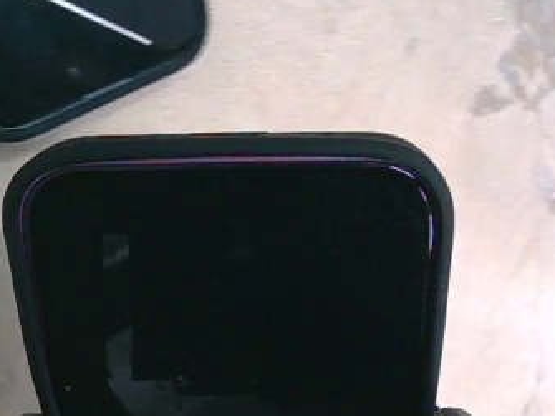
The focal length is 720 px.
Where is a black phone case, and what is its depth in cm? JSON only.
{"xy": [227, 146], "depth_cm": 11.2}
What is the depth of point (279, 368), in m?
0.128
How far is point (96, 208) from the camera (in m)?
0.113
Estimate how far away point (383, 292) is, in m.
0.122
